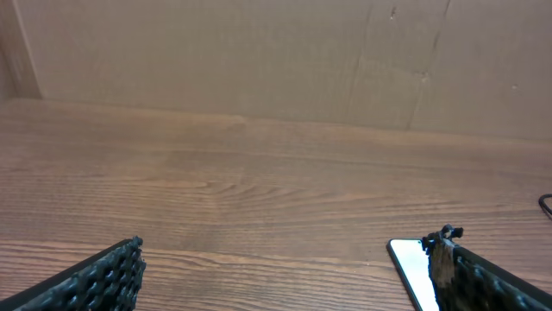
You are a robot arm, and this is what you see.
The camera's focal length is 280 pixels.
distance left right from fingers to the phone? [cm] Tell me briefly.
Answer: Roughly 14.6 cm right.
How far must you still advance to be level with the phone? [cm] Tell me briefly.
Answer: 15.6 cm in the pointing direction.
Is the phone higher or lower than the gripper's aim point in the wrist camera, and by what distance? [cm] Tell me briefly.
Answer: Roughly 16.1 cm down.
